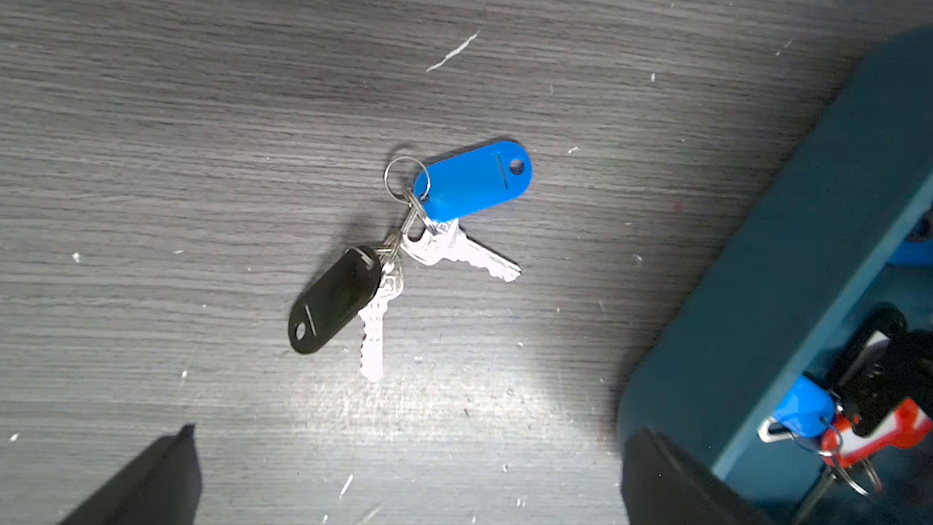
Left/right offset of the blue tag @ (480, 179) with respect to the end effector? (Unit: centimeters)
3.2 centimeters right, approximately.
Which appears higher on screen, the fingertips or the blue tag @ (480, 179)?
In the photo, the blue tag @ (480, 179) appears higher than the fingertips.
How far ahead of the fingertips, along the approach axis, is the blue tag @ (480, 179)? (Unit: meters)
Close to 0.105 meters.
